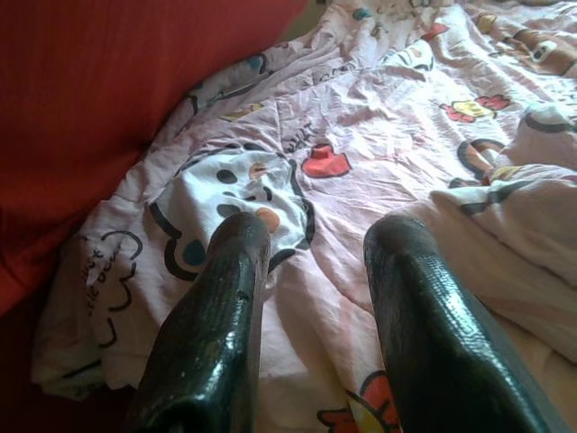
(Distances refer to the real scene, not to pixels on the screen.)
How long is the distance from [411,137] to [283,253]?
0.902 ft

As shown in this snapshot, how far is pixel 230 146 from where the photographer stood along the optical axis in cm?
43.2

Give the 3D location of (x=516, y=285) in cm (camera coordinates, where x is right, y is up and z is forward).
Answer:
(15.7, -4.9, 25.2)

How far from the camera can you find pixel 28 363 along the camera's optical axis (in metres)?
0.40

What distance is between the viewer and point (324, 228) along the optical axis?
1.157 feet

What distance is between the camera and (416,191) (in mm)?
396

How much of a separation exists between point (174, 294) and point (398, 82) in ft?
1.59

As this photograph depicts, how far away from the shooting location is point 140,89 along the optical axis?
380mm

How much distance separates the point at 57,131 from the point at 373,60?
53.5 cm

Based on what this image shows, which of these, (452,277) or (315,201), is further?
(315,201)

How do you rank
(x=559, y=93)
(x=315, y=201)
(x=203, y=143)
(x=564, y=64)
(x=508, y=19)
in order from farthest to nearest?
(x=508, y=19)
(x=564, y=64)
(x=559, y=93)
(x=203, y=143)
(x=315, y=201)

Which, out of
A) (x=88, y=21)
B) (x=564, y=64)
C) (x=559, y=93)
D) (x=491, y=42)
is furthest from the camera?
(x=491, y=42)

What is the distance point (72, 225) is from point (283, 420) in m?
0.30

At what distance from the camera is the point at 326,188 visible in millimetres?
401

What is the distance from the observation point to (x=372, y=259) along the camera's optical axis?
0.09 m

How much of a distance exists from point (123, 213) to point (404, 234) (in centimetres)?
36.7

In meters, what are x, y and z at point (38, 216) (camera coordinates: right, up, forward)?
(-0.237, 0.000, 0.338)

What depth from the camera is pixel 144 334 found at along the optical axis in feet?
1.05

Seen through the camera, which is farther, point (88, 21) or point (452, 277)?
point (88, 21)

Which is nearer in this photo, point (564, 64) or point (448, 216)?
point (448, 216)

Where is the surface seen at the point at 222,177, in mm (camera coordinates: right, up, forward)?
(-73, 41, 387)

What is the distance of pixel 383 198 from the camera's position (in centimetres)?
38.7

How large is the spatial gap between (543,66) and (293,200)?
650 millimetres
